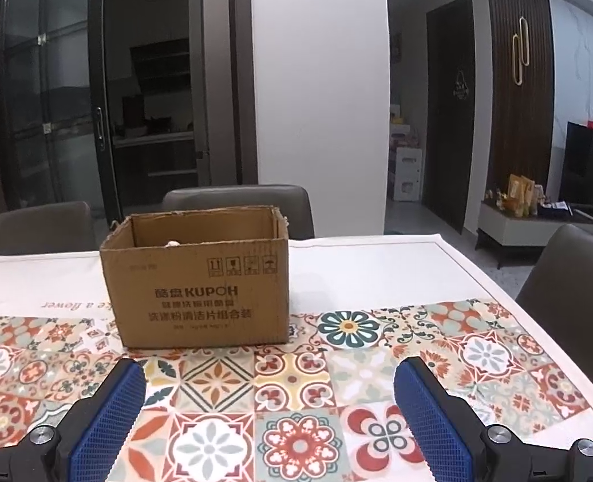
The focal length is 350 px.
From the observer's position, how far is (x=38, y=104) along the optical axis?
54.90 inches

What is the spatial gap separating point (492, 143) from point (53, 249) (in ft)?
8.97

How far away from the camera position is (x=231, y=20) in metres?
1.34

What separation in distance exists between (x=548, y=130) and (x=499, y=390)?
2846 mm

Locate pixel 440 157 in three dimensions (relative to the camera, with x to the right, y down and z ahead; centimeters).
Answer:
(143.1, -83.4, 323.7)

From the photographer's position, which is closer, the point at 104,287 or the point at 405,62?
the point at 104,287

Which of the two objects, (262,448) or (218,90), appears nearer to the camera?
(262,448)

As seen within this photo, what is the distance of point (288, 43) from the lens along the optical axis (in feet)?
4.39

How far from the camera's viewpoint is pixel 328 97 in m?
1.44

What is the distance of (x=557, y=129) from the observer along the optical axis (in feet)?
7.40

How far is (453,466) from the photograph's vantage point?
6.8 centimetres

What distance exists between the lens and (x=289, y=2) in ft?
4.15

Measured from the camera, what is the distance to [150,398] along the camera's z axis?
0.36m

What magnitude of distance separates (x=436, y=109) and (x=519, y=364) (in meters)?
3.39

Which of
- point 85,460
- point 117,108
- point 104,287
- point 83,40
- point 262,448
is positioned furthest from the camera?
point 117,108

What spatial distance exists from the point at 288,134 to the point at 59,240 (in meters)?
1.03

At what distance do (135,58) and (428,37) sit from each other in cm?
303.7

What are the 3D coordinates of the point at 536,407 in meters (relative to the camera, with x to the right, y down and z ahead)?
(0.300, 0.196, 0.324)

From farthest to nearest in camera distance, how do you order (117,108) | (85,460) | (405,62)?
(405,62) > (117,108) > (85,460)

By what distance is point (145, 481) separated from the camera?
0.25 meters

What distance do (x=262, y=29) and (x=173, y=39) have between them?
233.6 centimetres

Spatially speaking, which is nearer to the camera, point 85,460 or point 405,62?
point 85,460

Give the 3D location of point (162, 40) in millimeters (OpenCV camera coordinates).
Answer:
(-1321, -2078, 3011)
